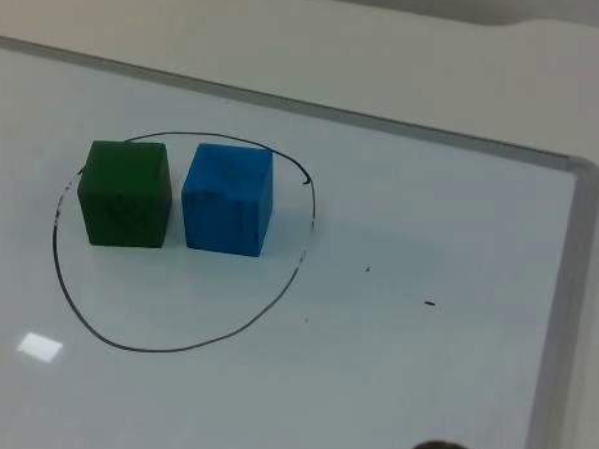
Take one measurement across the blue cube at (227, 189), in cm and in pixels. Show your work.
Physical size ≈ 6.9 cm
Edges: (220, 252), (233, 145)
Size in pixels = √((233 - 220)² + (252 - 145)²) = 108 px
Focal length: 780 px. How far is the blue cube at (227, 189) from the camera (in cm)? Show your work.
Distance = focal length · physical size / size in pixels = 780 · 6.9 / 108 = 49.8 cm
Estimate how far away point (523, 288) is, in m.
0.482
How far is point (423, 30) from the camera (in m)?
0.690
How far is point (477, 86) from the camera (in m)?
0.632
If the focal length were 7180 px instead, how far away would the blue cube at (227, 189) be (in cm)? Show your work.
Distance = focal length · physical size / size in pixels = 7180 · 6.9 / 108 = 458.7 cm
